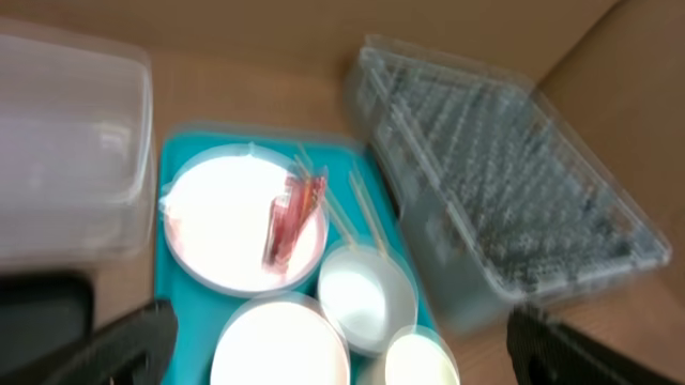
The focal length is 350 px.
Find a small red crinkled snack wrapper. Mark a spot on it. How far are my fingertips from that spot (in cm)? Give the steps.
Where the fingertips would meet: at (340, 316), depth ~ 9.5 cm
Small red crinkled snack wrapper: at (293, 206), depth ~ 43.9 cm
Forward = object depth - fingertip depth = 43.9 - 9.5 = 34.4 cm
Right of the fingertips ~ -6.2 cm
Down from the fingertips ~ -1.7 cm
Distance = sqrt(forward**2 + right**2 + down**2) = sqrt(34.4**2 + (-6.2)**2 + (-1.7)**2) = 35.0 cm
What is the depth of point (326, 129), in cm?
60.8
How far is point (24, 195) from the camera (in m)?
0.337
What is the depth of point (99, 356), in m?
0.066
